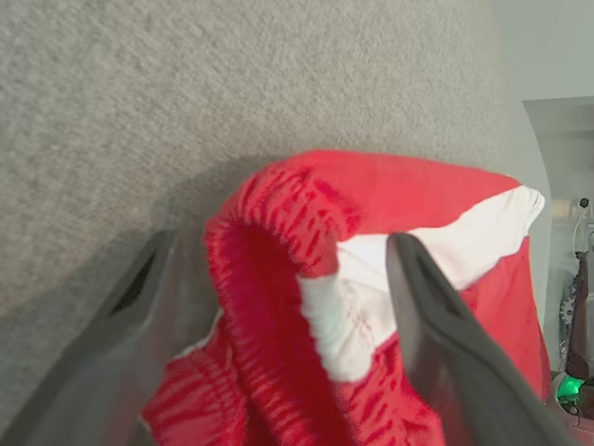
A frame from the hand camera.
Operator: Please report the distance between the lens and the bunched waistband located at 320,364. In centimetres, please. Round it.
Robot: That's 9 cm.
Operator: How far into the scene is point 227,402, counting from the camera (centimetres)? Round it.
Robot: Roughly 9 cm from the viewpoint.
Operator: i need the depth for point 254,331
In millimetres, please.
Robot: It's about 96 mm away.
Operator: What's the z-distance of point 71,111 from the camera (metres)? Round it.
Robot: Looks like 0.09 m.
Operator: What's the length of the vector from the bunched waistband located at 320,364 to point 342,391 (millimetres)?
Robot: Close to 6 mm.
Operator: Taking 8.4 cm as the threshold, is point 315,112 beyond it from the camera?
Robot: yes
